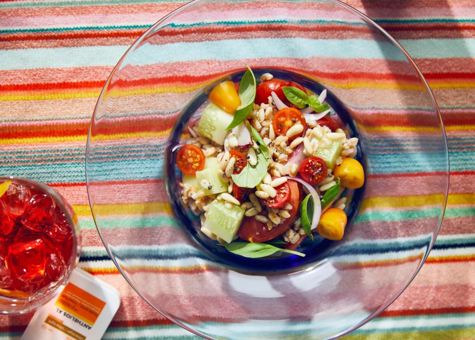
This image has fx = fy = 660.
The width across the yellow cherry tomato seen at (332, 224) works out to 2.2 cm.
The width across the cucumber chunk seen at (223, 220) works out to 2.7 cm.
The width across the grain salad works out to 13.4 cm.
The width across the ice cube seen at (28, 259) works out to 2.9 cm.
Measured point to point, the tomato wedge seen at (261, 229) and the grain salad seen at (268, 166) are 4.4 cm apart.
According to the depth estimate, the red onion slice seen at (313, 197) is 46.5 cm from the camera.
